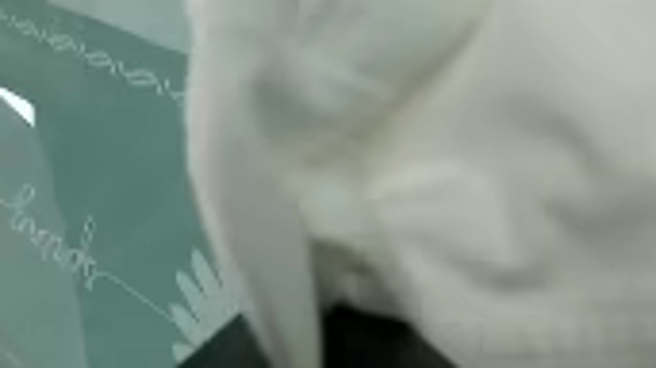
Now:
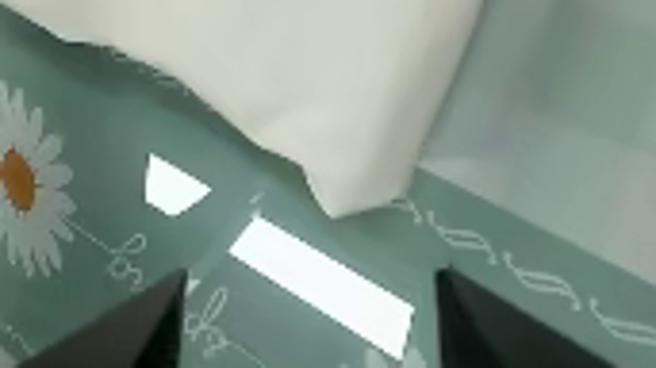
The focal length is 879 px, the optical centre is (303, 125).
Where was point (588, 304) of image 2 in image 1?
out of view
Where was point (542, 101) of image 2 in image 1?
out of view
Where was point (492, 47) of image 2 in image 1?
out of view
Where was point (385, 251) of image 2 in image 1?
out of view
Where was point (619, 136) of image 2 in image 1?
out of view
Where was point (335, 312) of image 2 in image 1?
out of view
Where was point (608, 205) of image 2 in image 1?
out of view
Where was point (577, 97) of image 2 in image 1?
out of view
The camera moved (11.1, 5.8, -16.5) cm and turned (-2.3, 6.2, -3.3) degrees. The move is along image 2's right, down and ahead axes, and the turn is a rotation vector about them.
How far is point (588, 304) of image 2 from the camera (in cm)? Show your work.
Same point in image 1: out of view, so can't triangulate
Depth ~ 30.5 cm
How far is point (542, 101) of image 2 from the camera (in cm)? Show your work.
Same point in image 1: out of view, so can't triangulate
Depth ~ 30.6 cm
